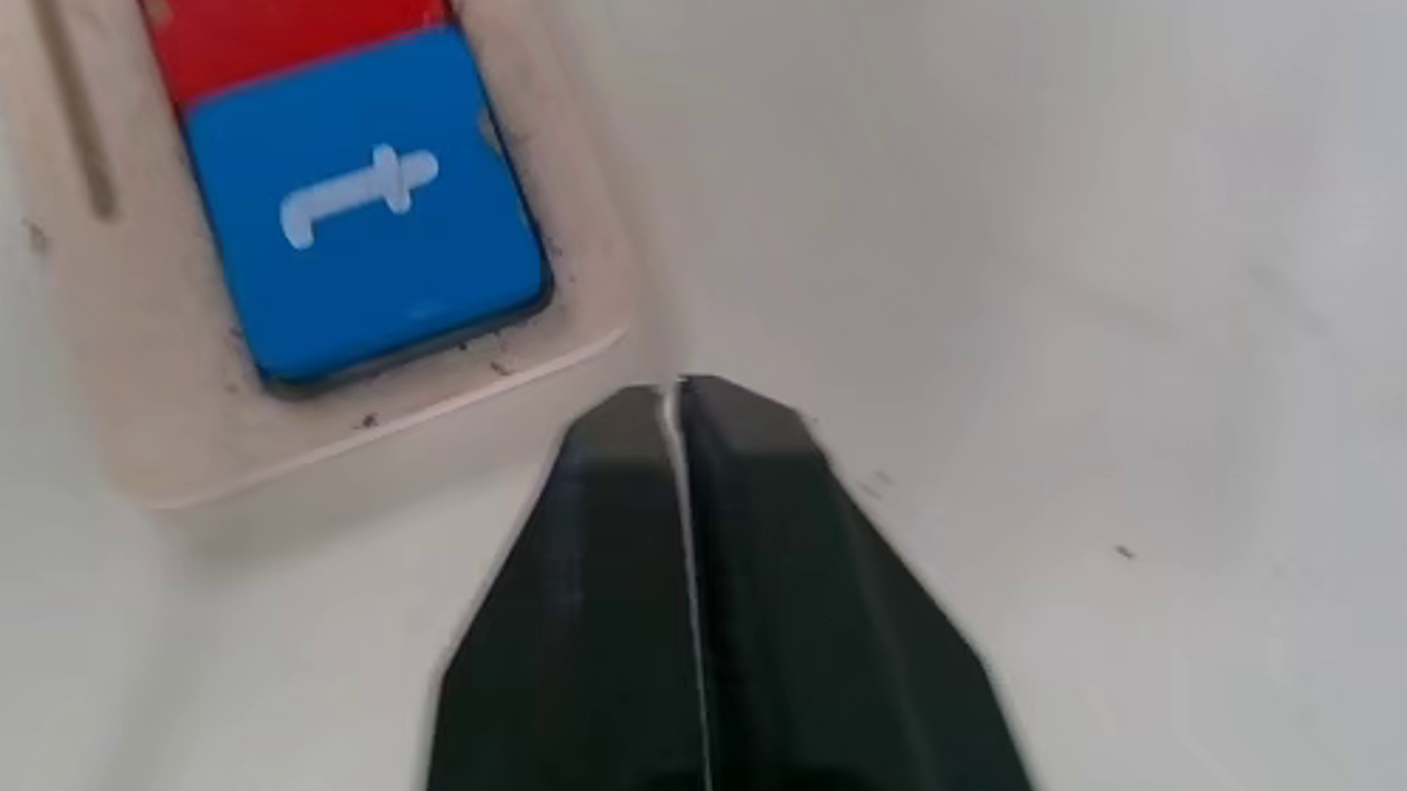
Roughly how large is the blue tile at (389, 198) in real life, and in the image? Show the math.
Actual size ≈ 3.2 cm
Edges: (221, 252), (507, 162)
Apparent size = √((507 - 221)² + (252 - 162)²) = 300 px
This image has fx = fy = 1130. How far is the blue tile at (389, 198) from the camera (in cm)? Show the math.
Distance from the camera = focal length · actual size / apparent size = 1130 · 3.2 / 300 = 12.1 cm
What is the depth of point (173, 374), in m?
0.12
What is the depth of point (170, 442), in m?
0.12
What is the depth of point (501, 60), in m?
0.13
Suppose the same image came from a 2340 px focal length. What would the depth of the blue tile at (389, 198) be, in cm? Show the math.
Distance from the camera = focal length · actual size / apparent size = 2340 · 3.2 / 300 = 25.0 cm
